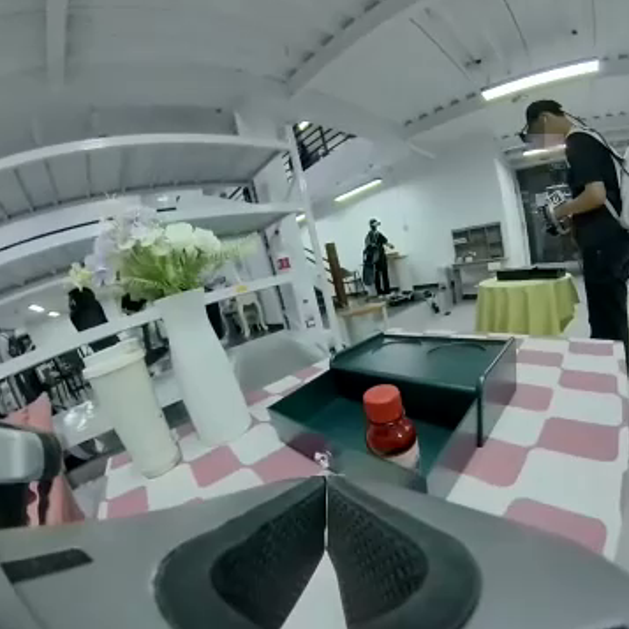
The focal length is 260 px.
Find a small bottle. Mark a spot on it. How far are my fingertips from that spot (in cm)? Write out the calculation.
Where the fingertips would meet: pixel (312, 470), depth ≈ 10.7 cm
Small bottle: pixel (392, 437), depth ≈ 20.5 cm
Forward = object depth - fingertip depth = 20.5 - 10.7 = 9.8 cm
Right of the fingertips ≈ 5.8 cm
Down from the fingertips ≈ 2.2 cm
Straight-line distance = sqrt(forward^2 + right^2 + down^2) = sqrt(9.8^2 + 5.8^2 + 2.2^2) = 11.6 cm
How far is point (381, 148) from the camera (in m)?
3.939
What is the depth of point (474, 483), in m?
0.217
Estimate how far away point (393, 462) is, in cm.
20.8
